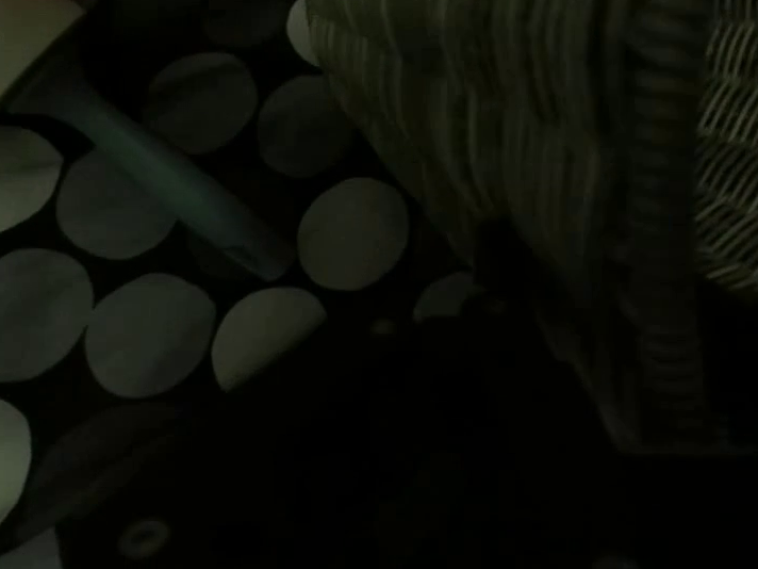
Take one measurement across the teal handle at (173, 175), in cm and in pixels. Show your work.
Physical size ≈ 12.7 cm
Endpoints: (34, 80), (294, 257)
Apparent size = √((294 − 34)² + (257 − 80)²) = 315 px
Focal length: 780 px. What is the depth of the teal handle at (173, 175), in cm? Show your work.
Distance from the camera = focal length × physical size / apparent size = 780 × 12.7 / 315 = 31.4 cm
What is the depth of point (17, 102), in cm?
30.7
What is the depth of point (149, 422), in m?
0.331
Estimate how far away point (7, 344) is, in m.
0.316
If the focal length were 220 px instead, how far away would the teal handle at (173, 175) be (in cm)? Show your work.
Distance from the camera = focal length × physical size / apparent size = 220 × 12.7 / 315 = 8.9 cm
